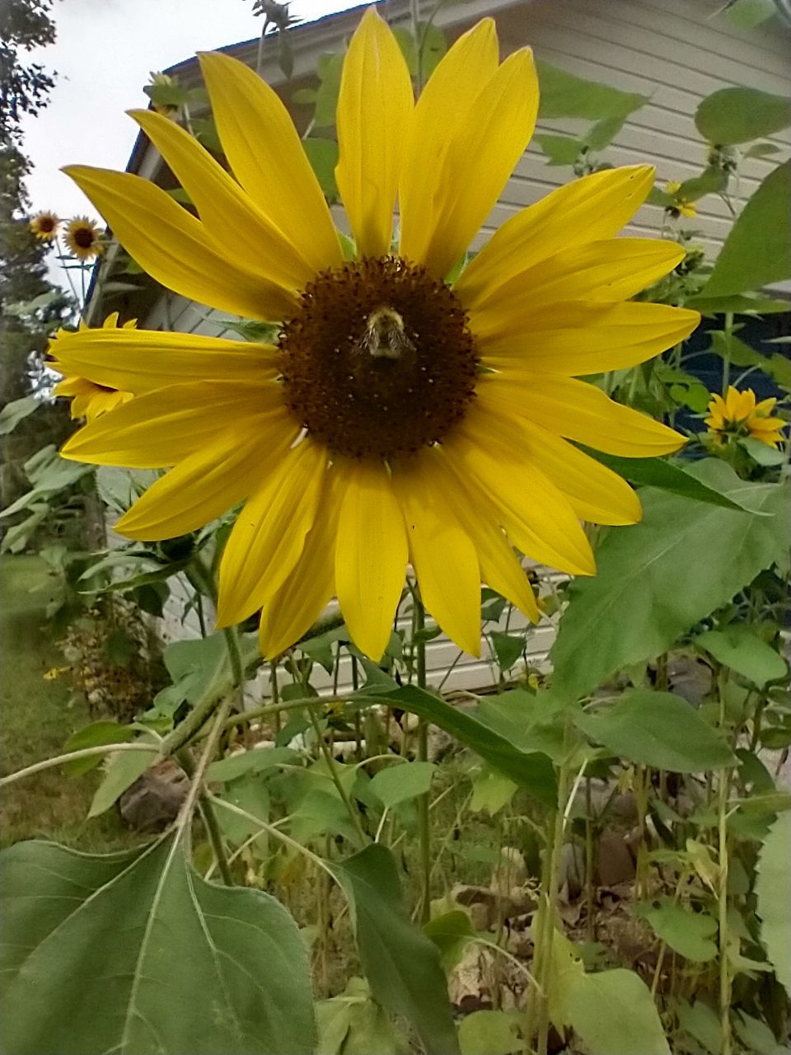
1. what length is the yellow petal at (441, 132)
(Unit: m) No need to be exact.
~0.07 metres
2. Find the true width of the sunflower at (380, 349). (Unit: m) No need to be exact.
~0.18 metres
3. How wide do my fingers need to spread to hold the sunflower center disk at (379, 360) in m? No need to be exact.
~0.06 metres
